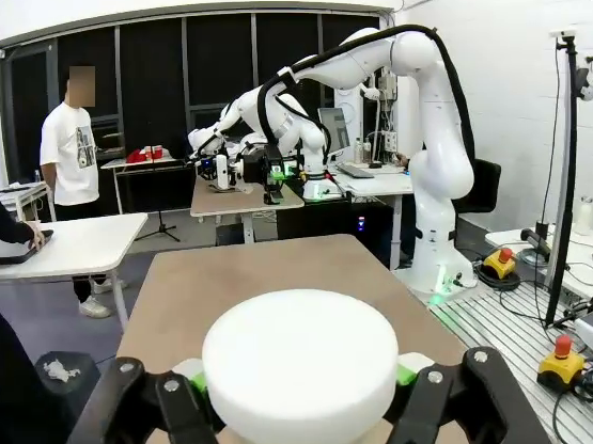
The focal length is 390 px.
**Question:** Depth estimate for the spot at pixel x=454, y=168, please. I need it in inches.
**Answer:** I'd estimate 35.1 in.

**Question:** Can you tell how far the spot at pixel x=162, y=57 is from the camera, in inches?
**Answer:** Estimated at 163.5 in.

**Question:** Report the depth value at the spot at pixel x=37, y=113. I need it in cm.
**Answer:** Depth: 381.7 cm.

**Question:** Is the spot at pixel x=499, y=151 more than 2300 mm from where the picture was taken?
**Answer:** yes

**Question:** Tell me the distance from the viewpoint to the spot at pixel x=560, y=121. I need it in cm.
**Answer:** That's 248.1 cm.

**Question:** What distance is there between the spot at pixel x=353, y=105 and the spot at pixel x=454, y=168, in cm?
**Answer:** I'd say 366.0 cm.

